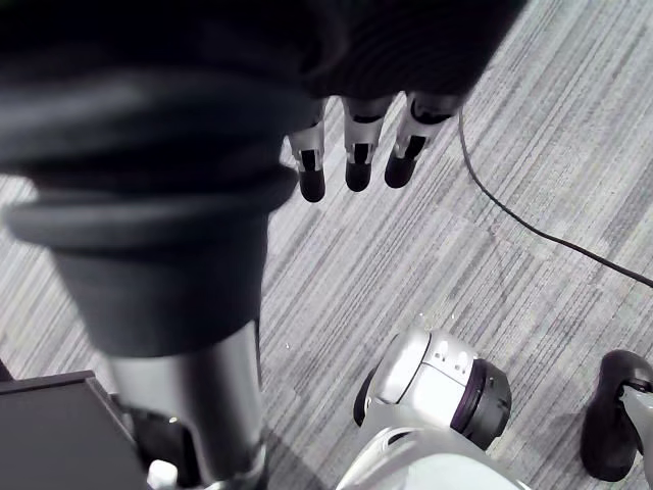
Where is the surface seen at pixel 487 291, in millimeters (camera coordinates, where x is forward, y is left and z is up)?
(539, -296, -59)

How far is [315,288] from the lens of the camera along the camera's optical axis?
0.652 metres

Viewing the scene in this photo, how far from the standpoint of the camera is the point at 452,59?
6.5 cm

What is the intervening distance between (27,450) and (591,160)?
887mm

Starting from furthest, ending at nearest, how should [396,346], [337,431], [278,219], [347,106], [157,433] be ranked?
[278,219]
[337,431]
[396,346]
[347,106]
[157,433]

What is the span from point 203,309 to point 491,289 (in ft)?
1.890

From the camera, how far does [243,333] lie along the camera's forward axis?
0.241 ft

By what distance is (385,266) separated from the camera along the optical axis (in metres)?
0.605

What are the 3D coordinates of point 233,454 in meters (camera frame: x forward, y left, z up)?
(0.082, 0.023, -0.053)

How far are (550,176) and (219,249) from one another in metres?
0.645

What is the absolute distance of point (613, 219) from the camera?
0.491 m

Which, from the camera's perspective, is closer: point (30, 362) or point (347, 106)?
point (347, 106)

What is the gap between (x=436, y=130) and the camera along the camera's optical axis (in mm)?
121

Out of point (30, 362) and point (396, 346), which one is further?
point (30, 362)

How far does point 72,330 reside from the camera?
2.811 feet

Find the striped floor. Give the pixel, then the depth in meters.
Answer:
(429, 265), 0.577 meters

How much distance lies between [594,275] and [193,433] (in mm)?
631

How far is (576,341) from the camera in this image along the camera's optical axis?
1.596 ft
